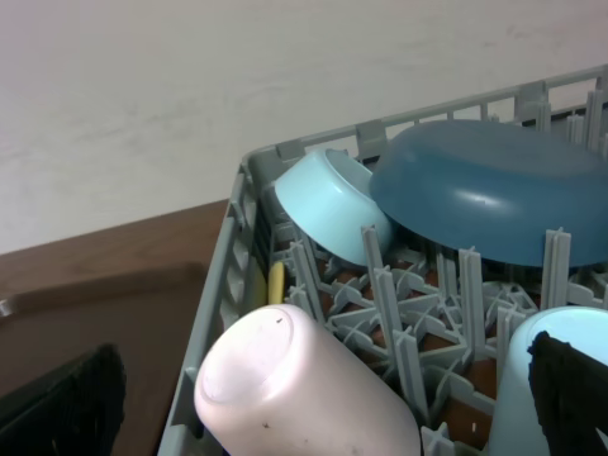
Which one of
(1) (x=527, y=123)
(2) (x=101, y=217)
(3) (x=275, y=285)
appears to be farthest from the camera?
(2) (x=101, y=217)

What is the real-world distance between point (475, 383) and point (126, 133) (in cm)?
53.2

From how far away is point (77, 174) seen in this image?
60.6 cm

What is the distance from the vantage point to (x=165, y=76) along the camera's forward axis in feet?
1.791

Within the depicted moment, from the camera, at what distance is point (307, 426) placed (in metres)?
0.144

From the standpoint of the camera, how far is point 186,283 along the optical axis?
17.96 inches

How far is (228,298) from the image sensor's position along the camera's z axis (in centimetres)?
27.5

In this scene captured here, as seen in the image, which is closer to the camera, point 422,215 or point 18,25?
point 422,215

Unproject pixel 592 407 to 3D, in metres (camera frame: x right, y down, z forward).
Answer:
(0.053, 0.033, 0.073)

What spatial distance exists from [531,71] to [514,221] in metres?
0.416

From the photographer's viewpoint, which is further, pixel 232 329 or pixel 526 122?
pixel 526 122

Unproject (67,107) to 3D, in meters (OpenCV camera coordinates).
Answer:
(-0.317, -0.163, 0.559)

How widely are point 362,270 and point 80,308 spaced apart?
318 millimetres

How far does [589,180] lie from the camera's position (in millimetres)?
269

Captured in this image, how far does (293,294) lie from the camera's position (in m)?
0.359

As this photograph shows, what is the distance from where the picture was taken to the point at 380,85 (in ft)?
1.843

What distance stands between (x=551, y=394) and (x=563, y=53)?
0.619 meters
